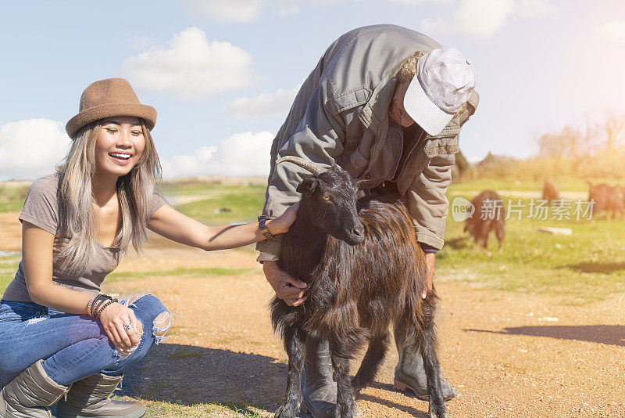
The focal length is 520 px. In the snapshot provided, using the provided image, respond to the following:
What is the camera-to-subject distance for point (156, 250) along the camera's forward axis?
55.1 ft

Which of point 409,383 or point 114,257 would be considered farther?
point 409,383

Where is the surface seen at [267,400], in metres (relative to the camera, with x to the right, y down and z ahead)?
(-0.36, 1.54, 4.17)

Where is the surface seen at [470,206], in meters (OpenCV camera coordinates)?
(4.46, -0.08, 14.64)

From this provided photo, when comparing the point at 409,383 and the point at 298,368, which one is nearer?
the point at 298,368

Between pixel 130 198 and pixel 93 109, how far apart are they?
28.0 inches

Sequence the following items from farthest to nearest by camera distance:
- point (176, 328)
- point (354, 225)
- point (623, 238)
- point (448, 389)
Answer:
point (623, 238) > point (176, 328) > point (448, 389) > point (354, 225)

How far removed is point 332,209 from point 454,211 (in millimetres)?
12442

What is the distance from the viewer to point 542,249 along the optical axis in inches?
514

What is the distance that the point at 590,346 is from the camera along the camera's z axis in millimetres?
6012

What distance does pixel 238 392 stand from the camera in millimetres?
4324

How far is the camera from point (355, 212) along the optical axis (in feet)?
10.7

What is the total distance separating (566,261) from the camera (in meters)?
12.4

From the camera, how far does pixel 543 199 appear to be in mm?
13945

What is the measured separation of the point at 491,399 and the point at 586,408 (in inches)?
28.0

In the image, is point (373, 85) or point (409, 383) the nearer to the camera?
point (373, 85)

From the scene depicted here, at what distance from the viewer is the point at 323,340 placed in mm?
4105

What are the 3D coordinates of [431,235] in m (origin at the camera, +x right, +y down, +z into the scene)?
(0.95, 0.21, 4.16)

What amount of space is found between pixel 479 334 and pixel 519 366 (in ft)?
5.02

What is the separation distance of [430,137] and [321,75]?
0.96 meters

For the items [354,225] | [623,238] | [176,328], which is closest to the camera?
[354,225]

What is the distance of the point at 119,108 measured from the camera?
3.21m

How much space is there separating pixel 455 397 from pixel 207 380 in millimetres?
2153
